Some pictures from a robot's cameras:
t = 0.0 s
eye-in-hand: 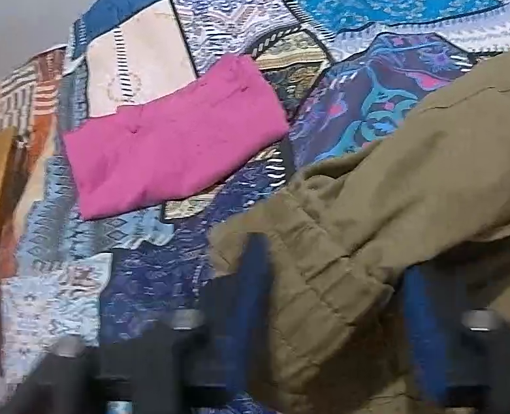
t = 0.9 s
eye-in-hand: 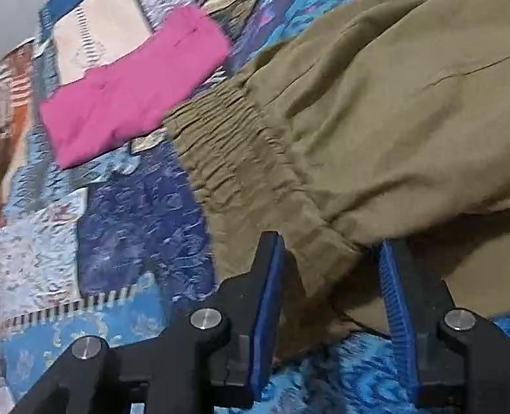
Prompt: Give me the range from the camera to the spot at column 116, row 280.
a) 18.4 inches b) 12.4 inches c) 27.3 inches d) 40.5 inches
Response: b

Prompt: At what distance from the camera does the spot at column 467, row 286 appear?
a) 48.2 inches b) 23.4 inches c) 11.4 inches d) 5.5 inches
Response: d

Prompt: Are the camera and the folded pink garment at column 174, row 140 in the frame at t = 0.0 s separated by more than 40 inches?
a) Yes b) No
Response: b

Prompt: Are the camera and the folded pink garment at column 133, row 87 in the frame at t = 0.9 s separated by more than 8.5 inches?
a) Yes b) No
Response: a

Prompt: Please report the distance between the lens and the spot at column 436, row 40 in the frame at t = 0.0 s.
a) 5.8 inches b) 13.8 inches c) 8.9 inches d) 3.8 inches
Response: b

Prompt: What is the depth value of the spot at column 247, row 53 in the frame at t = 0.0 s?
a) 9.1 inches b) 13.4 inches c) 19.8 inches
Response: c

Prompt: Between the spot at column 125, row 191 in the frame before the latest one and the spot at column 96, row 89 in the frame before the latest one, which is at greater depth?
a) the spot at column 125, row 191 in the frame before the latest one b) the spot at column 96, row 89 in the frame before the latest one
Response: b

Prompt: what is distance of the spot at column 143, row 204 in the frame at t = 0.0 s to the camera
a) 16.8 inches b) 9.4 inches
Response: a

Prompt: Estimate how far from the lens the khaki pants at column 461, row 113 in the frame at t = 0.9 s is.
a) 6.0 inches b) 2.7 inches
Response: a

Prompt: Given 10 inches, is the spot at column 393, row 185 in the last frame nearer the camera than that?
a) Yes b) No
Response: a

